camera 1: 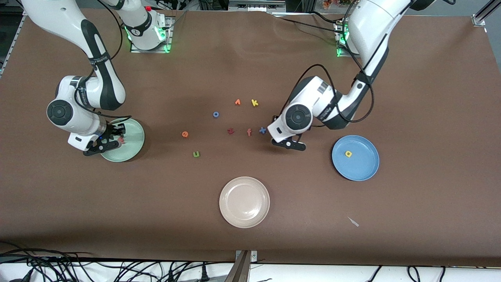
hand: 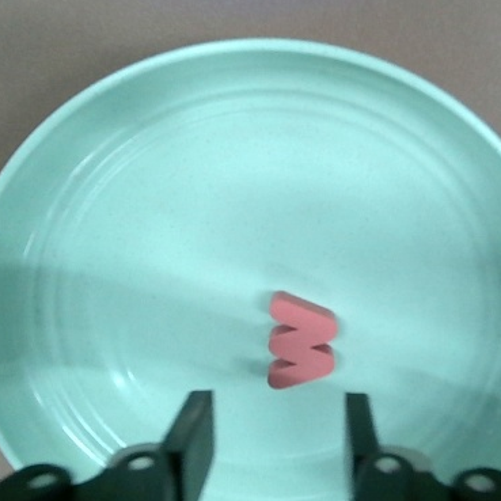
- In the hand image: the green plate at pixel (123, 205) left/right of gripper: left
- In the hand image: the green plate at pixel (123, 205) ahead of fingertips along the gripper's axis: 1.9 centimeters
